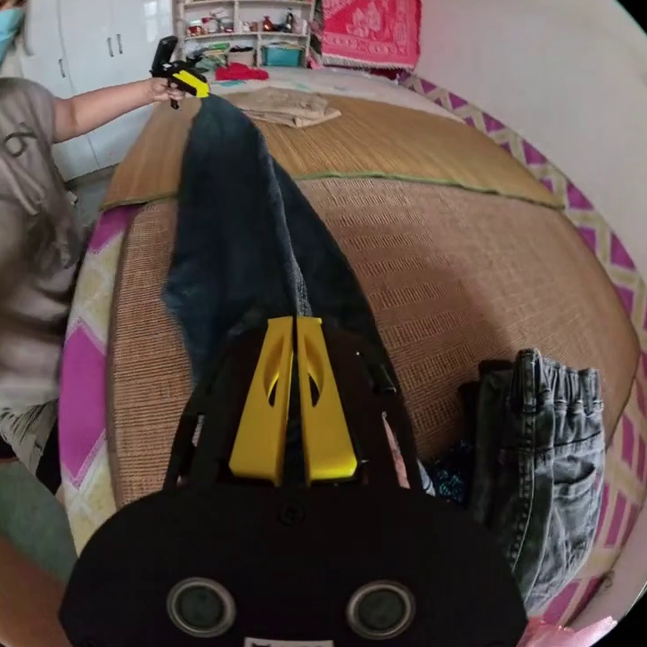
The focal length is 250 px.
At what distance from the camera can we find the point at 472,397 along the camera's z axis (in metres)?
0.359

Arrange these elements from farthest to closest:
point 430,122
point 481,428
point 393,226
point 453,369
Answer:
point 430,122 > point 393,226 > point 453,369 > point 481,428

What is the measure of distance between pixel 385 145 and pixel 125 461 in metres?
1.133

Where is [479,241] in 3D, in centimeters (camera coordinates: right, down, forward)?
(43.5, -22.3, 61.7)

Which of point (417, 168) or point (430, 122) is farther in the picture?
point (430, 122)

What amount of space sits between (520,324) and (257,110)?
3.763 ft

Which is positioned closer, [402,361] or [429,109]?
[402,361]

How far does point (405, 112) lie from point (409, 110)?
5.20 inches

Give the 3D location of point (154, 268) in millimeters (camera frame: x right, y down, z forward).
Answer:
(-310, -102, 398)

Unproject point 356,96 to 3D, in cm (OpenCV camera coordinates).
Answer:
(23.2, -135.8, 116.6)

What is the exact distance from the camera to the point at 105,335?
0.335m

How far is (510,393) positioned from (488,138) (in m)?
1.954

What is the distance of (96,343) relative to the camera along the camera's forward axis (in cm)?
32.8

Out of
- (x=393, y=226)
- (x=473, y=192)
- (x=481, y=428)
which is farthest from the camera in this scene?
(x=473, y=192)

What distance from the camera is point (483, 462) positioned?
0.270 metres

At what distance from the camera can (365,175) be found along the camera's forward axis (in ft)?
2.149

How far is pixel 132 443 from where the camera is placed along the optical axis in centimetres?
27.0

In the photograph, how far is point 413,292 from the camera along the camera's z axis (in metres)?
0.476

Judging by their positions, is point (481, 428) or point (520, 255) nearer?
point (481, 428)

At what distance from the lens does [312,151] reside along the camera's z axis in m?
0.678

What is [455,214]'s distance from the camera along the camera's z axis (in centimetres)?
65.7

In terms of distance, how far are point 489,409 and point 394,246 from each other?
0.371 meters
